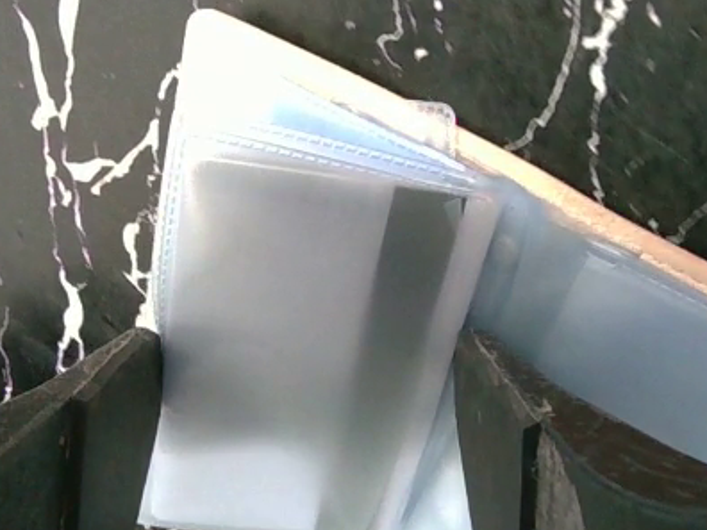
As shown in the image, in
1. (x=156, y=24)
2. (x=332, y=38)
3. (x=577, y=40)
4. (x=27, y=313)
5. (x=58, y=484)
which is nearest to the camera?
(x=58, y=484)

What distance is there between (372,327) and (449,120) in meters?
0.040

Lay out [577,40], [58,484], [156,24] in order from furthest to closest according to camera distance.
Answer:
1. [156,24]
2. [577,40]
3. [58,484]

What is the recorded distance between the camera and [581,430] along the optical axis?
0.300 ft

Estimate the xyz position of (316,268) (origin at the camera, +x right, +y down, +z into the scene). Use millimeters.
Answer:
(-6, 1, 136)

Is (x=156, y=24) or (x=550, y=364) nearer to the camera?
(x=550, y=364)

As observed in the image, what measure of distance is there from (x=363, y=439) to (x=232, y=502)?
31 mm

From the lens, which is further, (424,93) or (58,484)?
(424,93)

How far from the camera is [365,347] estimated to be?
0.472 ft

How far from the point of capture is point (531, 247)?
0.138 metres

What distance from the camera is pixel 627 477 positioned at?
75 mm

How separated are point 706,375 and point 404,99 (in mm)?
71

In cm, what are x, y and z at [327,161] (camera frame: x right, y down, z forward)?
(-0.4, -1.7, 12.9)

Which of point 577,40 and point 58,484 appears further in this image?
point 577,40

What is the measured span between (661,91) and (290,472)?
9.9cm

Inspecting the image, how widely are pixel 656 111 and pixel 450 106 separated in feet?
0.119

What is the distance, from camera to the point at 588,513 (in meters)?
0.072

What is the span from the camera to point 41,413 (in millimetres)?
96

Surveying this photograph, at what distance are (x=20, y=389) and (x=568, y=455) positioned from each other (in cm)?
23.6

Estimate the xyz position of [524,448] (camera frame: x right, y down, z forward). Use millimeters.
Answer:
(21, 22, 94)

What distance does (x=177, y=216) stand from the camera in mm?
132

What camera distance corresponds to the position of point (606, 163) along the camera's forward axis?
0.420 ft

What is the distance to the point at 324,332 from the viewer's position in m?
0.142
